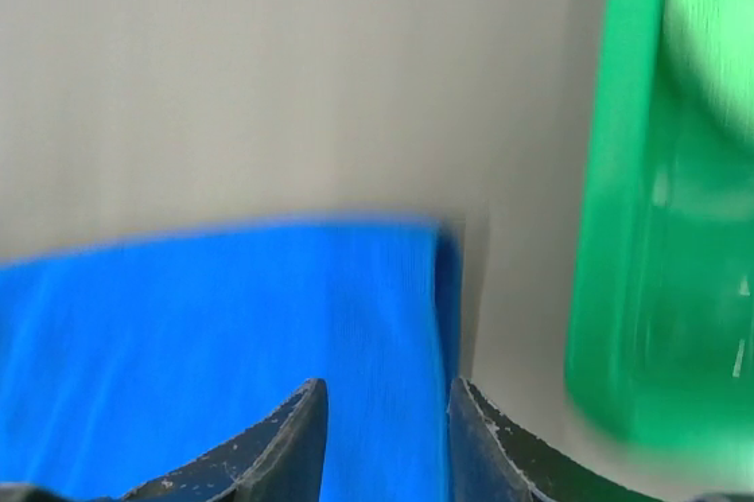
The distance separating the blue cloth at (121,360) from the fingertips is 6 inches.
The gap from the gripper tips to the green towel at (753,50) is around 5 inches.
Distance from the claw tips to the green tray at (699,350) is estimated at 4 inches.
